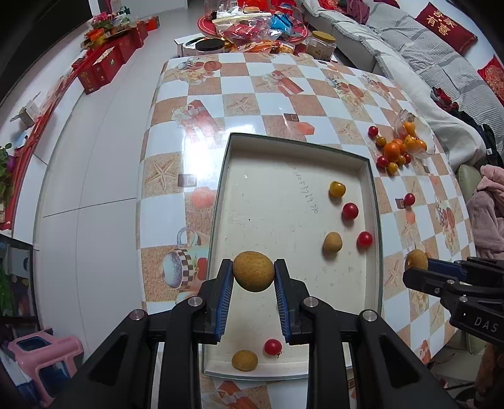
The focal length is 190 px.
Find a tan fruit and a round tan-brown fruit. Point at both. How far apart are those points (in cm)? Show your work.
Tan fruit: pixel (415, 259), depth ≈ 12.3 cm
Round tan-brown fruit: pixel (252, 269), depth ≈ 10.8 cm
Difference across the image ≈ 14.2 cm
Depth difference = 12.3 - 10.8 = 1.5 cm
Total distance = √(difference across the image² + depth difference²) = √(14.2² + 1.5²) = 14.3 cm
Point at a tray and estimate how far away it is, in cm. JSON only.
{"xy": [275, 209], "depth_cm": 24.4}
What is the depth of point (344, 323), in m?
0.067
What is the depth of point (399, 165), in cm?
30.3
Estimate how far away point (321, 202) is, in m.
0.253
